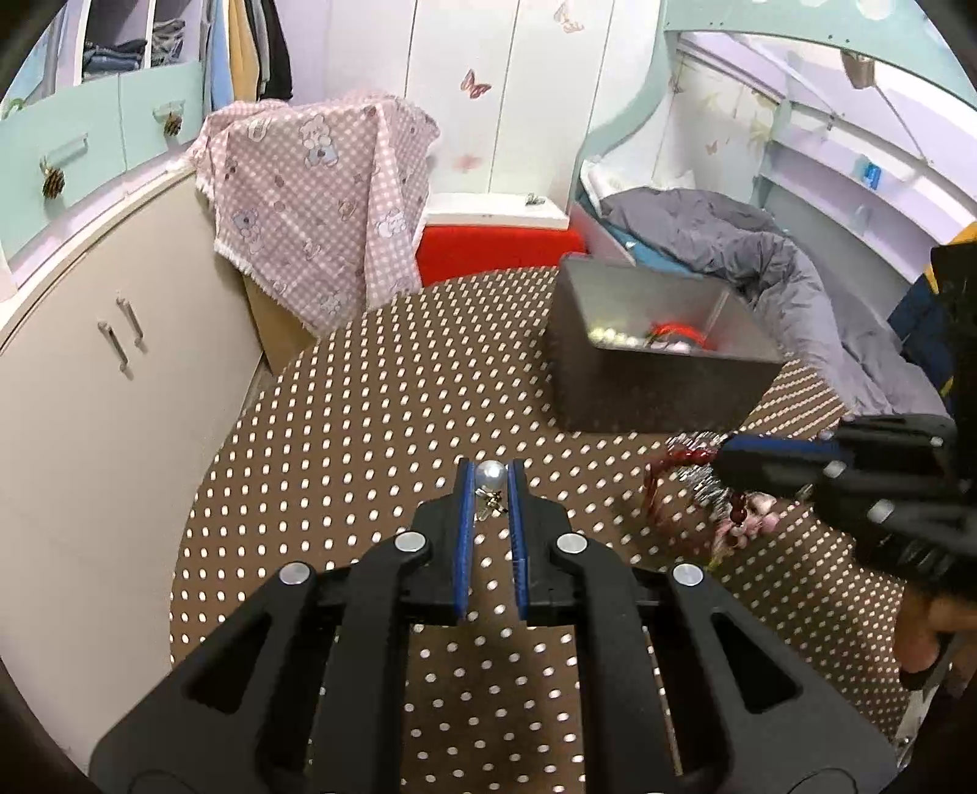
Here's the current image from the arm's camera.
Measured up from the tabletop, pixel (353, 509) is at 0.0 in.
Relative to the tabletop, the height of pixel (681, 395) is 1.4 in.
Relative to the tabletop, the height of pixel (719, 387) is 1.7 in.
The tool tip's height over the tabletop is 2.1 in.
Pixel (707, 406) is 1.0 in above the tabletop.
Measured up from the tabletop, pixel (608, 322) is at 0.7 in.
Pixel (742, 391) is 1.7 in above the tabletop.
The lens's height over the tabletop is 6.6 in.
